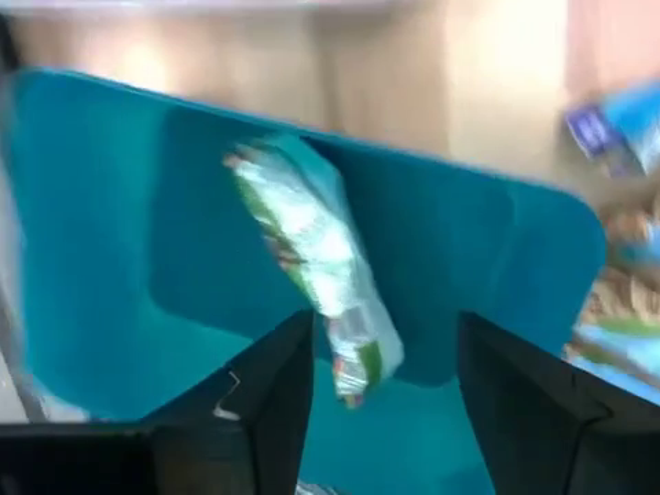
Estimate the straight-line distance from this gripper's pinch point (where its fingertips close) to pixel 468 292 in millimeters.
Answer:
104

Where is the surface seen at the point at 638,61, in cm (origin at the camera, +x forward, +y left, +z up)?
(16.3, -11.7, 7.0)

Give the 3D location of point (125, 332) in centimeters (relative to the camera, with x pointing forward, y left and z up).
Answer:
(21.8, 9.9, -4.1)

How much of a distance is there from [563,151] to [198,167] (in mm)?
159

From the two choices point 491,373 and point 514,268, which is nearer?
point 491,373

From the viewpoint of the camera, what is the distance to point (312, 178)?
0.172 metres

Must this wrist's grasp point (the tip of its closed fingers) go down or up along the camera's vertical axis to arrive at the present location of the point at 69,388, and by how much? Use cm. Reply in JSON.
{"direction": "down", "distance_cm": 3.7}

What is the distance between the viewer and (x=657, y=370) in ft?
0.554

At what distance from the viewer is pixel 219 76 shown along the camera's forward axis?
19.9cm

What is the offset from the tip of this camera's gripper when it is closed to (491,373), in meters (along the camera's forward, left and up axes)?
(-0.026, -0.017, -0.003)

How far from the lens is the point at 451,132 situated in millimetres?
185

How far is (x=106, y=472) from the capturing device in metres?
0.035

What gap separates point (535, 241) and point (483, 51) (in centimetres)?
8.0

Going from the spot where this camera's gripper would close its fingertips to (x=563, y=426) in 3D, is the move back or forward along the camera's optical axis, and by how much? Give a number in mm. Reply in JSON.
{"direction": "back", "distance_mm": 48}

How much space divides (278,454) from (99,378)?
155 mm

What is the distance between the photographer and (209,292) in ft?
0.746

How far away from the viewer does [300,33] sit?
0.612 feet

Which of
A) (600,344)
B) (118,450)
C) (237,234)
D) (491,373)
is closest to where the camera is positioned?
(118,450)

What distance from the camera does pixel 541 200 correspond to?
0.180 m

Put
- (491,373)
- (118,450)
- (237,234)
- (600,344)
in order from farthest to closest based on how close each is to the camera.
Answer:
1. (237,234)
2. (600,344)
3. (491,373)
4. (118,450)

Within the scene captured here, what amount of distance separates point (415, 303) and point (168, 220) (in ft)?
0.414

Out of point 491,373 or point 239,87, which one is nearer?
point 491,373

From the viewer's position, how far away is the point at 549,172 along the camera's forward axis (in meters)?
0.180

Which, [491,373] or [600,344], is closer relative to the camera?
[491,373]

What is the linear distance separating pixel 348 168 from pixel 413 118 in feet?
0.113

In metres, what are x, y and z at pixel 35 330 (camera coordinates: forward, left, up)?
(0.186, 0.121, -0.034)

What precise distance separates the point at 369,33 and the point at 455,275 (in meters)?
0.109
